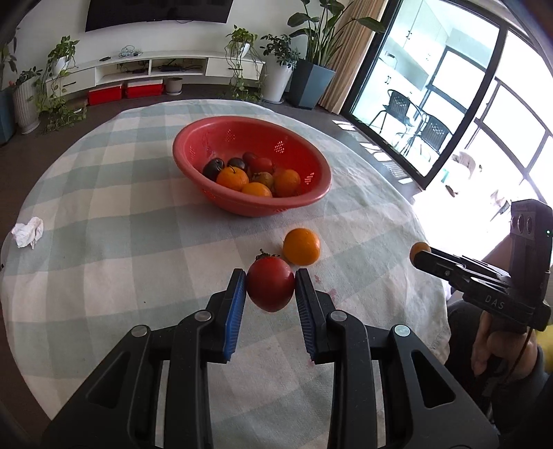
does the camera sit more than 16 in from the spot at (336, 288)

nope

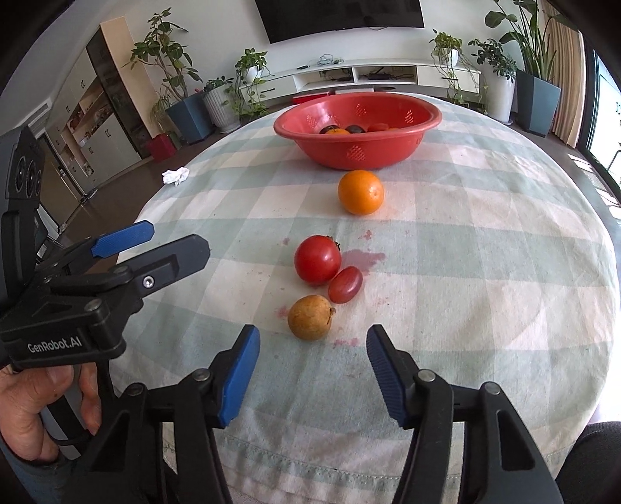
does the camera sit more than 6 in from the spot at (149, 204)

yep

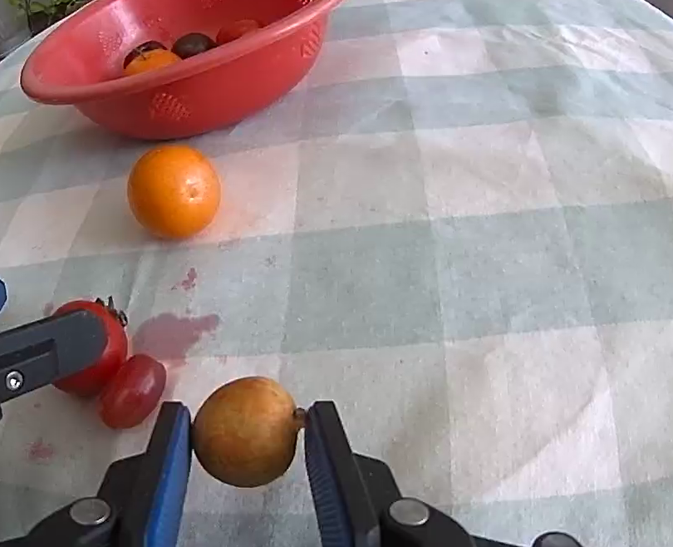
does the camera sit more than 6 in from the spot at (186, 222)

yep

